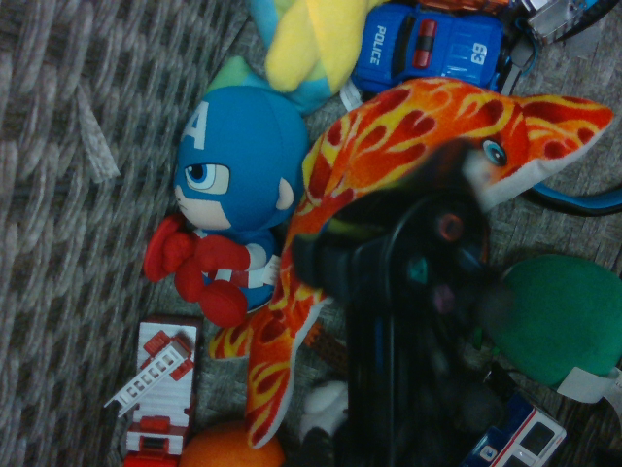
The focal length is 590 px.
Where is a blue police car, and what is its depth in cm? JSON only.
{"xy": [429, 45], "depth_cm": 38.4}
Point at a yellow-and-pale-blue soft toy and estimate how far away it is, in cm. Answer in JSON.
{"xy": [306, 49], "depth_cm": 36.8}
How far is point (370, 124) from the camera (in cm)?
37.0
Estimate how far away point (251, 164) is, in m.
0.39
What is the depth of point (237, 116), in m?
0.39
